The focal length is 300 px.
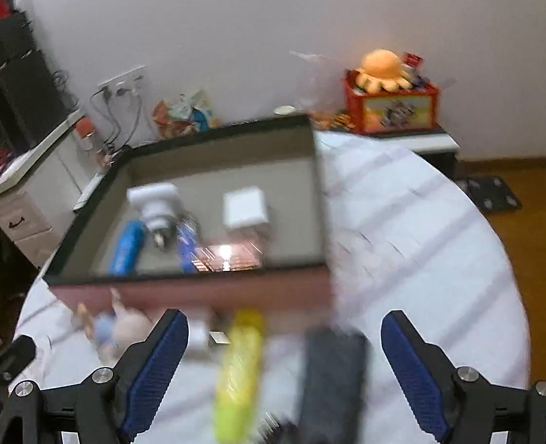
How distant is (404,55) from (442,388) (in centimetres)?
127.6

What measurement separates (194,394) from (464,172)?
1.190 m

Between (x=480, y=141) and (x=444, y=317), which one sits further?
(x=480, y=141)

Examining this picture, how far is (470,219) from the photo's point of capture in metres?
0.255

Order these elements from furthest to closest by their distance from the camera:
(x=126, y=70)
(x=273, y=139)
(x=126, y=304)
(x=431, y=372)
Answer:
(x=126, y=70), (x=273, y=139), (x=126, y=304), (x=431, y=372)

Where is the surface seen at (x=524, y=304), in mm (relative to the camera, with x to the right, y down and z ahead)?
(939, 296, 803)

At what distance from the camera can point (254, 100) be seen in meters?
1.167

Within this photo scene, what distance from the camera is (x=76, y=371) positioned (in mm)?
217

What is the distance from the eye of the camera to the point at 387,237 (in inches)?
10.40

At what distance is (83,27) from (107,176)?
1085 millimetres

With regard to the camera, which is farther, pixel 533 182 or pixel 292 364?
pixel 533 182

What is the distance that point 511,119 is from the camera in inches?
44.45

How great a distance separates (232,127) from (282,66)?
2.781 ft

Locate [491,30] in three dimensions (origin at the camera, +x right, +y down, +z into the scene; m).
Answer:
(0.931, -0.853, 0.850)

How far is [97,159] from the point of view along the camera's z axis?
1.130 m

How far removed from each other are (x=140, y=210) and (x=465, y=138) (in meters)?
1.492

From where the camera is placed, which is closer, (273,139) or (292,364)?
(292,364)

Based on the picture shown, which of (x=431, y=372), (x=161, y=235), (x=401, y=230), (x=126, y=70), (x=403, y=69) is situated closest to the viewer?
(x=431, y=372)

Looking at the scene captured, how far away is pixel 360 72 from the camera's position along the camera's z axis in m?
0.984

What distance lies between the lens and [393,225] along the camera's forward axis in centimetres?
27.3

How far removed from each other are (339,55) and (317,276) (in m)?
1.098

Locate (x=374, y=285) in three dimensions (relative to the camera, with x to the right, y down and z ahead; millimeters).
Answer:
(83, 51, 232)

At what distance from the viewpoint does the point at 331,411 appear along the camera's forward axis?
15.8cm
